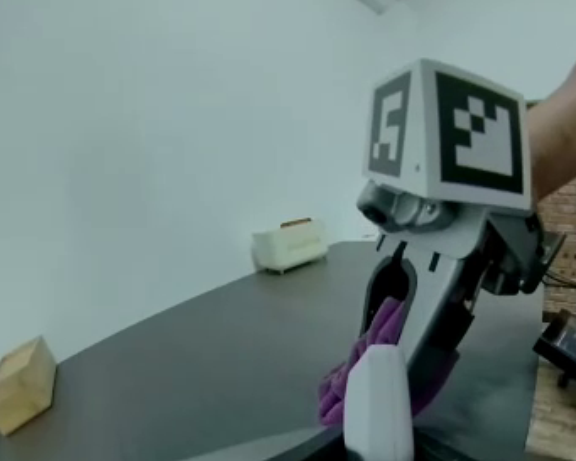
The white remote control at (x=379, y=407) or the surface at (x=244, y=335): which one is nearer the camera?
the white remote control at (x=379, y=407)
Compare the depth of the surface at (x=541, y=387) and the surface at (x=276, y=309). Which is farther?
the surface at (x=541, y=387)
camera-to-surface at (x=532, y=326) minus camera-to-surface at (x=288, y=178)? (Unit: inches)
-29.9 inches
